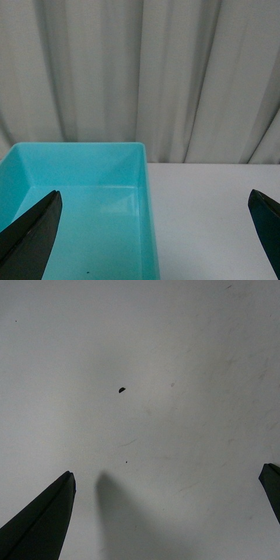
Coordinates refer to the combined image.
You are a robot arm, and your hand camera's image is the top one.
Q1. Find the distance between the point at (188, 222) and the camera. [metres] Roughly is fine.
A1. 0.41 metres

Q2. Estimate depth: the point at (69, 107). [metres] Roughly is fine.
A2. 0.48 metres

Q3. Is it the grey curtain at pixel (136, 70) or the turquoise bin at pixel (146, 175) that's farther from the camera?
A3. The grey curtain

